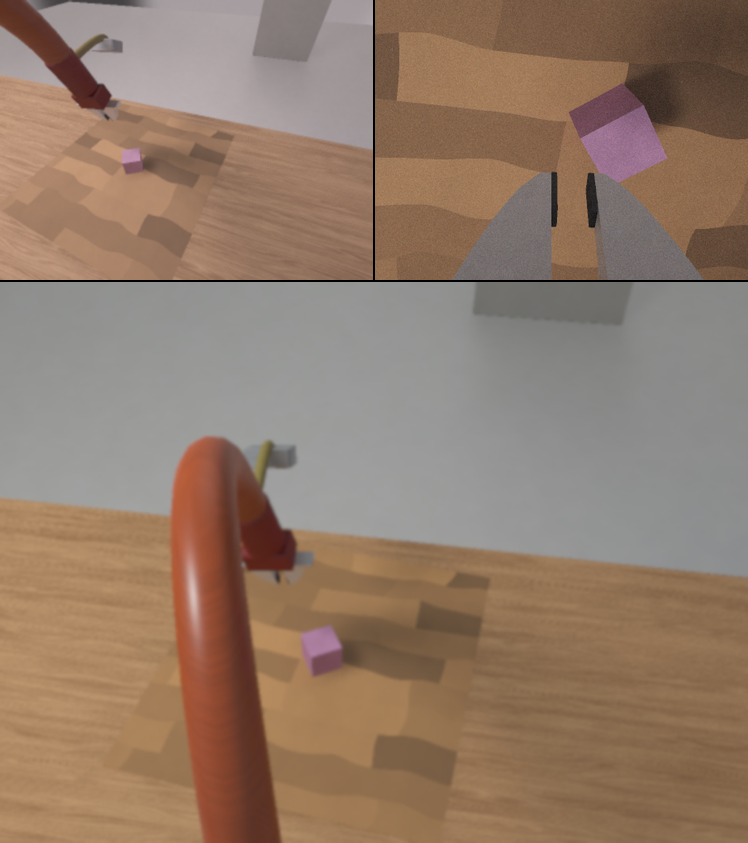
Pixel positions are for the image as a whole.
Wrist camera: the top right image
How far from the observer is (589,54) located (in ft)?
0.77

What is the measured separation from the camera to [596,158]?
221 mm

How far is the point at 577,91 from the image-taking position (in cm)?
24.3

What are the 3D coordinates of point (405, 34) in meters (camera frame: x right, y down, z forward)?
(-0.092, -0.063, 0.211)

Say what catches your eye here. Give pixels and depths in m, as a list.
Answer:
- block (618,134): 0.216 m

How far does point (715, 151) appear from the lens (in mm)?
282

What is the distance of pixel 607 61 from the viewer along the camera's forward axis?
9.34 inches

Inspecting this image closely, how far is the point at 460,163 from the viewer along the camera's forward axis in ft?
0.83

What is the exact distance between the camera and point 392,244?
10.90 inches

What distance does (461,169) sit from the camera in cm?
25.7

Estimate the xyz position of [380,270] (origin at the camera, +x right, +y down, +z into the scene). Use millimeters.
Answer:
(-146, 106, 287)

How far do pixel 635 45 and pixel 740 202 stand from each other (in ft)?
0.54
